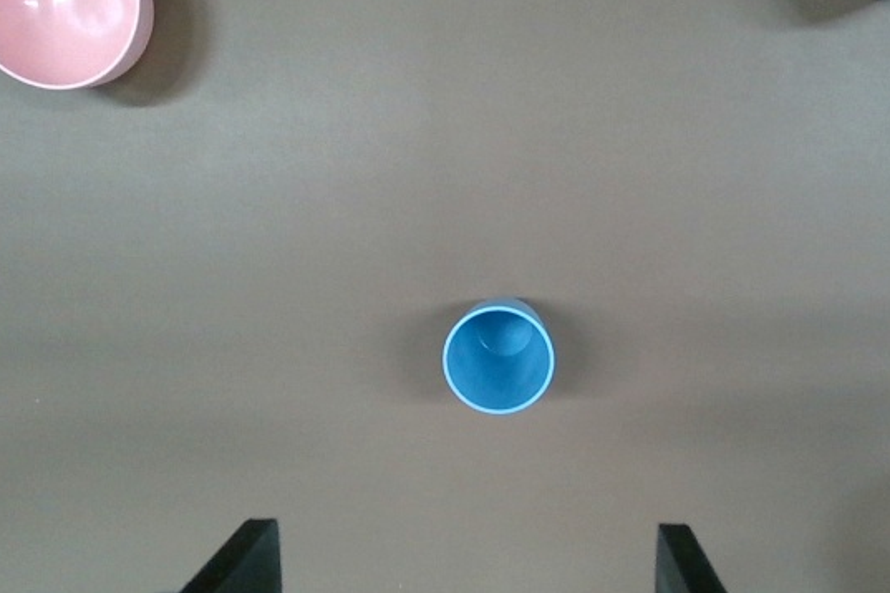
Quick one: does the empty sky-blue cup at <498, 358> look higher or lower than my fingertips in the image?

Higher

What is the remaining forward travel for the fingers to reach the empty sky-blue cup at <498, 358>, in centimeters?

38.6

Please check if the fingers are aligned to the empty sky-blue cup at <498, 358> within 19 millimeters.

No

